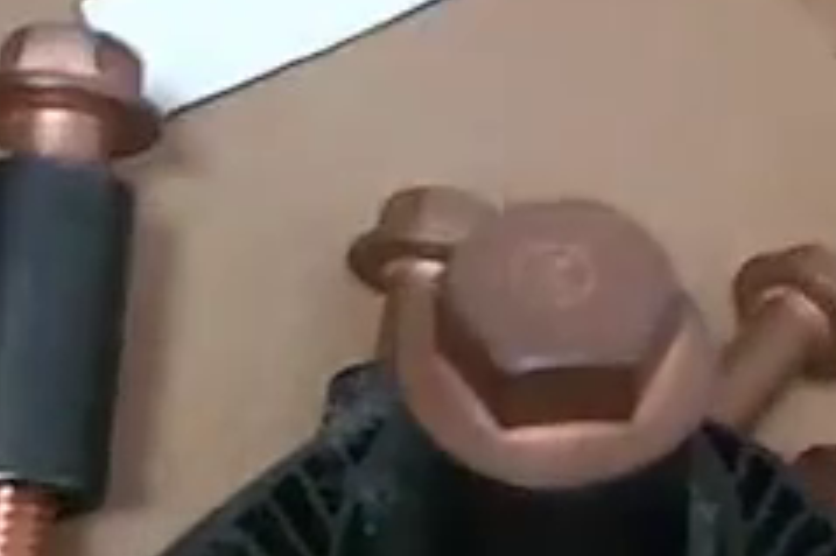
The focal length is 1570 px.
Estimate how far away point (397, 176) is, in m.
0.203
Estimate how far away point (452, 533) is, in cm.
11.4
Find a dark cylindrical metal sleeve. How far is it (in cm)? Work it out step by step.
Position in the image: (43, 225)
Edge pixels: (13, 482), (47, 158)
Apparent size = sqrt((47 - 13)^2 + (482 - 158)^2) = 326 px
True size ≈ 3.3 cm
Distance = focal length * true size / apparent size = 1570 * 3.3 / 326 = 15.9 cm
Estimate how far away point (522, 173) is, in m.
0.213
